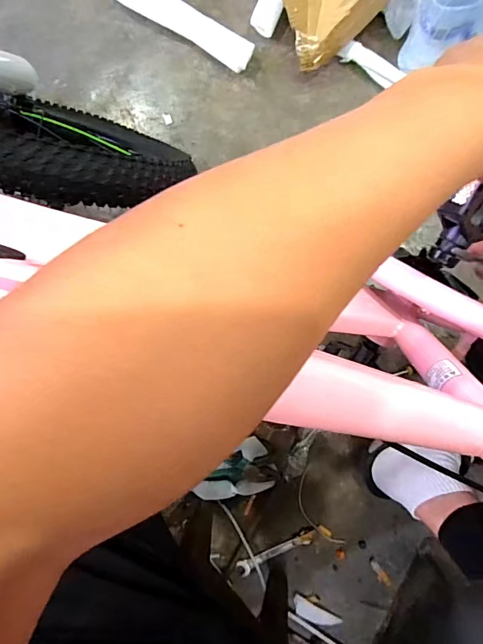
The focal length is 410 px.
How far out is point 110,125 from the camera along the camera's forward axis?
669 millimetres

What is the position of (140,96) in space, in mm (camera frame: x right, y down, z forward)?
(-177, -397, 703)

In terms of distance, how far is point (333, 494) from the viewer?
704mm

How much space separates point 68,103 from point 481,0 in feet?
2.076

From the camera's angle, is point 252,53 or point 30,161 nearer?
point 30,161

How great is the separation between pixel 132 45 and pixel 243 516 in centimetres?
84.3

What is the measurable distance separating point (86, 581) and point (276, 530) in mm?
443

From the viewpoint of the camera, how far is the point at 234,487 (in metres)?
0.706

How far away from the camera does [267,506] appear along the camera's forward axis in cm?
71.4

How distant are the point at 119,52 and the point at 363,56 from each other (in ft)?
1.379

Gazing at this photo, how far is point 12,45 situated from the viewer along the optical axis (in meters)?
0.681

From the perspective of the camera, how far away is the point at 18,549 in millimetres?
105

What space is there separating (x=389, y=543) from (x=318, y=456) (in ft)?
0.616

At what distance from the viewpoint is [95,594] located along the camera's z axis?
34.7cm

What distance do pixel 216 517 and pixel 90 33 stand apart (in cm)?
87.9

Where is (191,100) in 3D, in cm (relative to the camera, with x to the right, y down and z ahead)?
(-8.7, -39.0, 70.3)

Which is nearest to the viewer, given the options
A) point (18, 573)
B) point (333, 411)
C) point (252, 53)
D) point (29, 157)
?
point (18, 573)

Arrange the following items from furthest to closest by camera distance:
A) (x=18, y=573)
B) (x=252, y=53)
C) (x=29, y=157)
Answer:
1. (x=252, y=53)
2. (x=29, y=157)
3. (x=18, y=573)

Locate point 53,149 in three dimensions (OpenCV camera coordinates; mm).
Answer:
(-160, -147, 342)

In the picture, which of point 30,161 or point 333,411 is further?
point 30,161

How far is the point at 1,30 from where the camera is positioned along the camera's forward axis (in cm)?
68.6

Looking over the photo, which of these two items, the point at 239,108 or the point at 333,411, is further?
the point at 239,108

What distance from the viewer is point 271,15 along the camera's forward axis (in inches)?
25.72
